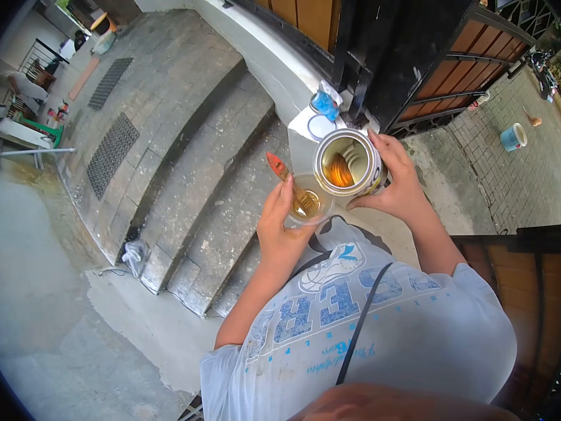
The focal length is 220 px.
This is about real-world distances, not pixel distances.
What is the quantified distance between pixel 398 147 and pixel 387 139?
2.4cm

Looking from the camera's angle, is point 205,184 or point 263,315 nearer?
point 263,315

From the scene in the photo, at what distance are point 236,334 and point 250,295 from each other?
9.3 centimetres

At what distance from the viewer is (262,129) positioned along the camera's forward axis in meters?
1.22

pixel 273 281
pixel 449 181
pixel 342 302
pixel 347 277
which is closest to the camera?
pixel 342 302

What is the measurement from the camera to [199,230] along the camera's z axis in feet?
4.11

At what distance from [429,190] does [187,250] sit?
77.34 inches

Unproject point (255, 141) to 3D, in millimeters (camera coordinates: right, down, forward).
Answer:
(-150, -408, 1235)

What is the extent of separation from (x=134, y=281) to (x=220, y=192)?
79.9 centimetres

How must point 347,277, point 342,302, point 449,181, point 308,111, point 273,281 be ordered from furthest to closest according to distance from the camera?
point 449,181 > point 308,111 > point 273,281 > point 347,277 > point 342,302

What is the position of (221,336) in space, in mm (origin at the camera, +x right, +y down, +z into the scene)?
(-127, 269, 390)

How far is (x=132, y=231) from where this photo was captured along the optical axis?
1072 mm

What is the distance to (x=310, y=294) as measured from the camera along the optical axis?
0.30 m

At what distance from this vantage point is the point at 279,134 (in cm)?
122.8

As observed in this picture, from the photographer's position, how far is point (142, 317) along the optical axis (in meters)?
0.84

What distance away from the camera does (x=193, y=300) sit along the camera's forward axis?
3.995 ft

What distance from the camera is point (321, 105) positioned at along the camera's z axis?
0.61 metres

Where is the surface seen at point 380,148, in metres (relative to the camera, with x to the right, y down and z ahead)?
(0.146, -0.090, 0.283)

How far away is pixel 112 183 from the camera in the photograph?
1.06 metres

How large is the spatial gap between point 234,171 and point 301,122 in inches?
28.03

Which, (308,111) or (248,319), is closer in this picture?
(248,319)

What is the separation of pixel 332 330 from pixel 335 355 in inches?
1.23

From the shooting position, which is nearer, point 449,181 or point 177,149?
point 177,149
